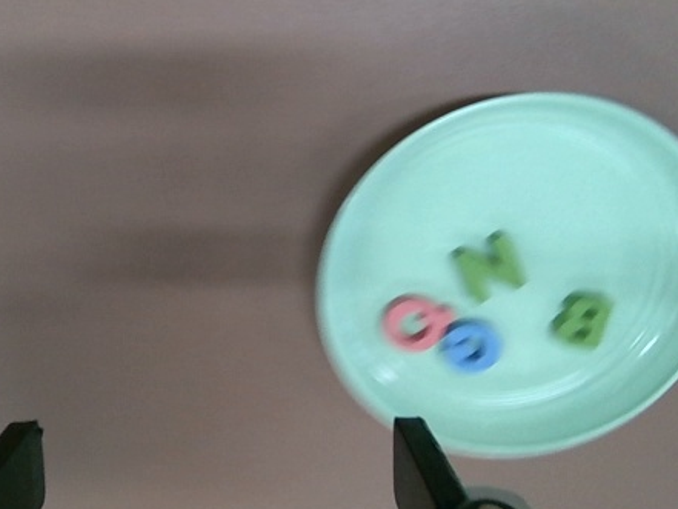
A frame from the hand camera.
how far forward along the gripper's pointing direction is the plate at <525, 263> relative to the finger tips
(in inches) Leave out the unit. 6.1
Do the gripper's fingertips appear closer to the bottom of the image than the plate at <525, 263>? yes
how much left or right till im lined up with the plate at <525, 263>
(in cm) 15.6 to the right
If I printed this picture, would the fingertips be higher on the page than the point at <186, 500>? yes
